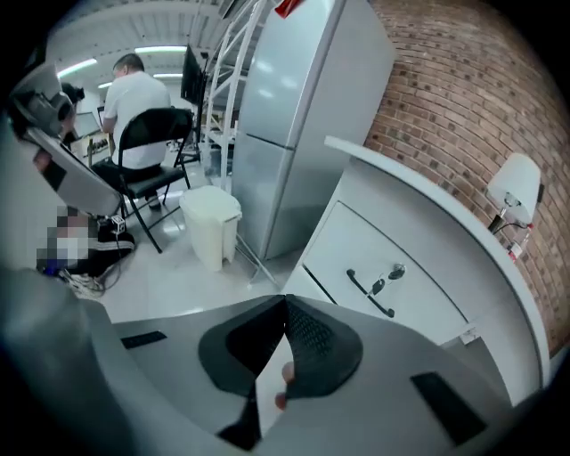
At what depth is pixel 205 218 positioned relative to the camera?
462 mm

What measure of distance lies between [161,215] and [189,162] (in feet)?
4.587

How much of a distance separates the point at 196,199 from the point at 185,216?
112 millimetres

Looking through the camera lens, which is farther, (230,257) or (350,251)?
(230,257)

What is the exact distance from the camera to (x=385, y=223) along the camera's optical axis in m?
0.167

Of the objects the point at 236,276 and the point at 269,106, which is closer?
the point at 269,106

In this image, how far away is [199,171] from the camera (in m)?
1.588

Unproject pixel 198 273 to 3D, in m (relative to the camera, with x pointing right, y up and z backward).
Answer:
(-0.488, -0.244, -0.645)

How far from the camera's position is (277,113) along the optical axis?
37.5 cm

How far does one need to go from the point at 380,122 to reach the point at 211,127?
1802 mm

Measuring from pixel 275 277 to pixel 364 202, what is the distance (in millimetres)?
699

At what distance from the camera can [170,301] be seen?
19.18 inches

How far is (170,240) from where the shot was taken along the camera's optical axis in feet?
2.394

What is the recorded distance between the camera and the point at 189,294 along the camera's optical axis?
550 mm

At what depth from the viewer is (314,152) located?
0.475 m

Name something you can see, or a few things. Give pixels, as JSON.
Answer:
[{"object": "drawer handle", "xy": [370, 293]}]

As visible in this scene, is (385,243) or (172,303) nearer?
(385,243)

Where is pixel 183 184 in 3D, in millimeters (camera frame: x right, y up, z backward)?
(-1147, 507, -1244)
